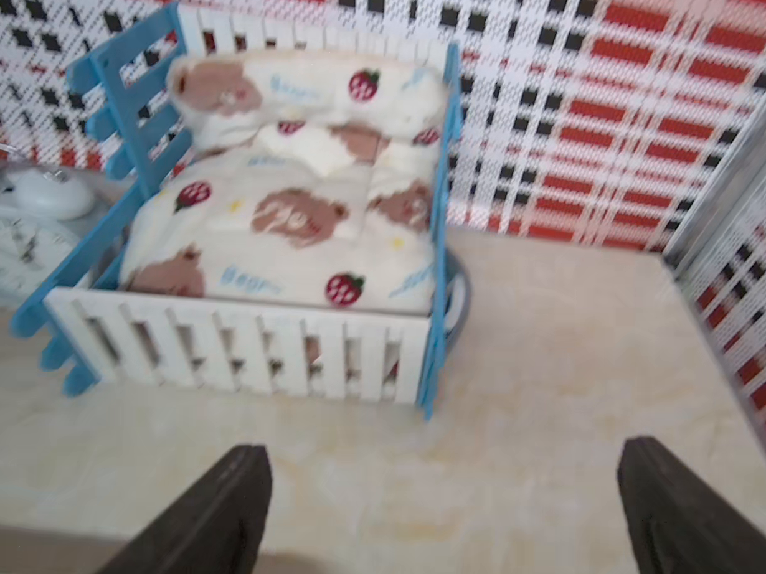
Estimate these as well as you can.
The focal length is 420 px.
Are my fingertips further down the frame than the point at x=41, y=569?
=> No.
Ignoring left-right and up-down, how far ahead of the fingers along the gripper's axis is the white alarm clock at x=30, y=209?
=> The white alarm clock at x=30, y=209: 9.5 in.
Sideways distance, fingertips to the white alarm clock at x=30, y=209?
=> Roughly 12.8 in left.
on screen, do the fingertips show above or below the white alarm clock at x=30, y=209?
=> The fingertips appear below the white alarm clock at x=30, y=209 in the image.
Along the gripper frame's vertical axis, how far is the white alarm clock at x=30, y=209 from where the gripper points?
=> Move 1.6 in down.
